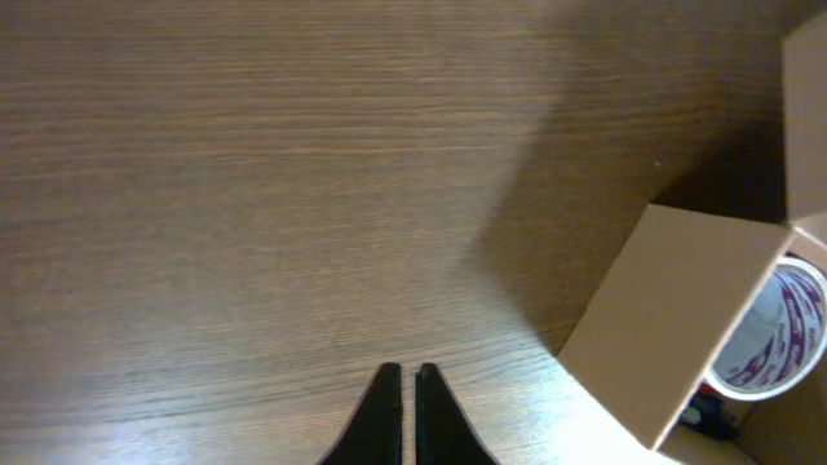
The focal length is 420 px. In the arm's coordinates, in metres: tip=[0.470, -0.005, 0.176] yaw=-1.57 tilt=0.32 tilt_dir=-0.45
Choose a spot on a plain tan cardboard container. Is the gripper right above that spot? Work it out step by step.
Plain tan cardboard container: pixel (688, 277)
Spot straight below the gripper: (372, 237)
Gap right in the image ~ 0.180 m
Gap up in the image ~ -0.015 m
Image right, in the arm's axes = (cos(yaw), sin(yaw)) = (cos(-1.57), sin(-1.57)) = (0.001, -1.000)
Image up, in the arm's axes = (-sin(yaw), cos(yaw)) = (1.000, 0.001)
Move = gap right * image right + gap up * image up = 0.180 * (0.001, -1.000) + (-0.015) * (1.000, 0.001) = (-0.015, -0.180) m
Target = tip + move = (0.470, -0.005) + (-0.015, -0.180) = (0.455, -0.185) m
Length of the move = sqrt((-0.015)**2 + (-0.180)**2) = 0.181 m
Lined up (within 0.02 m)? 0.181 >= 0.02, so no
